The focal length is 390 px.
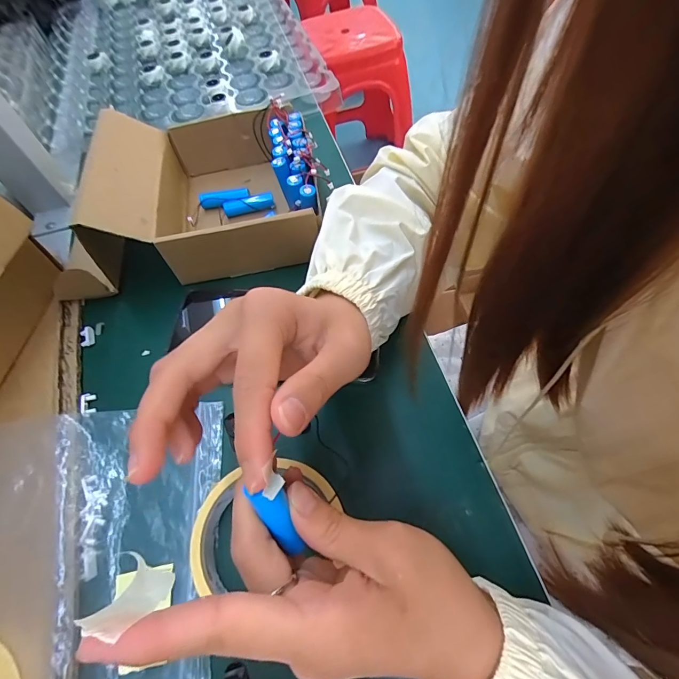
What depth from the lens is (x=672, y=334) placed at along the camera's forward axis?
20.3 cm

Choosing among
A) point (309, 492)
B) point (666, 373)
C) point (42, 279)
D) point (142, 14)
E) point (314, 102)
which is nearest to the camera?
point (309, 492)

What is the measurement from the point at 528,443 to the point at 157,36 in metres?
0.78

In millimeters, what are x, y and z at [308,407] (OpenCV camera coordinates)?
(-13, 29, 165)

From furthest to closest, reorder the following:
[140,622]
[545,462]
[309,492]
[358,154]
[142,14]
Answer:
[358,154], [142,14], [545,462], [309,492], [140,622]

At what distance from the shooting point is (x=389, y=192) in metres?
0.29

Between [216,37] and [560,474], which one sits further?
[216,37]

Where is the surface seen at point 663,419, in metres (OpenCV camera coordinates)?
(0.174, 0.043, 0.209)

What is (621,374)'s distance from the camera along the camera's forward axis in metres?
0.22

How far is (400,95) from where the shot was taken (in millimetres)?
1220

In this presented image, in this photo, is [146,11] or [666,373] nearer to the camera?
[666,373]

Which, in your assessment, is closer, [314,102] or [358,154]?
[314,102]

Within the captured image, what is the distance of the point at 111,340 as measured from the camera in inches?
13.22

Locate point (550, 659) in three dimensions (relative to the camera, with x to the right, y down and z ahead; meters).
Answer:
(0.084, 0.127, 0.154)

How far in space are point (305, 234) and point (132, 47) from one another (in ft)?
1.75

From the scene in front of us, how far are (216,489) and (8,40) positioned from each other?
86.7 cm

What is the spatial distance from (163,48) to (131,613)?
0.72 metres

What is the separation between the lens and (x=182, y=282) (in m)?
0.35

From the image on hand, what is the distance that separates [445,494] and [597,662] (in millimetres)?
103

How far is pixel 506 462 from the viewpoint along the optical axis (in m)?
0.40

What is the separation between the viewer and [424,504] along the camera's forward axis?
25.1 centimetres

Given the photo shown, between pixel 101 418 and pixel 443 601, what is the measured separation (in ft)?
0.85

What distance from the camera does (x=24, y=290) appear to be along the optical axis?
12.88 inches
